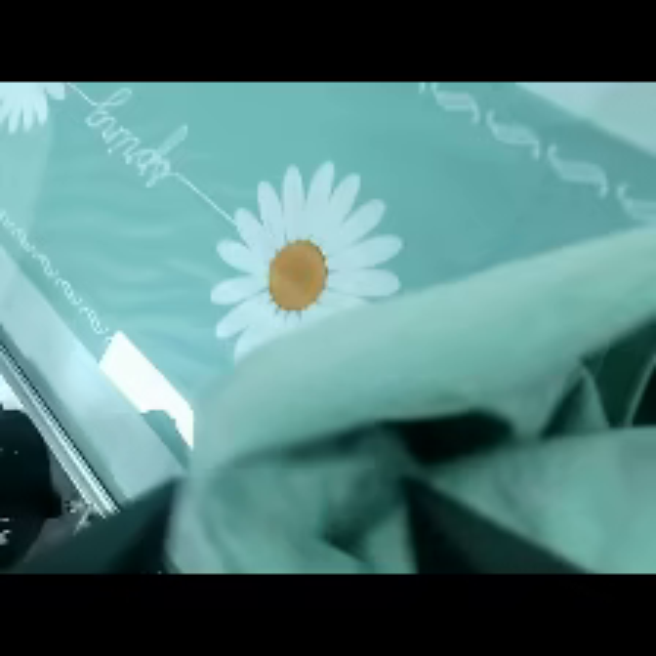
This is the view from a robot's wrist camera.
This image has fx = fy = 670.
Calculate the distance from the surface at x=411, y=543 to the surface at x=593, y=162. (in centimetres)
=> 20.6 centimetres
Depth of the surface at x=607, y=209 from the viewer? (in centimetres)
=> 29.1 centimetres
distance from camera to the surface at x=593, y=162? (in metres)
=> 0.295 metres
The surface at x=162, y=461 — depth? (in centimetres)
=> 43.8 centimetres
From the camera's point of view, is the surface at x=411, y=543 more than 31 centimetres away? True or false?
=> False
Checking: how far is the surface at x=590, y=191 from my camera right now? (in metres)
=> 0.295 metres
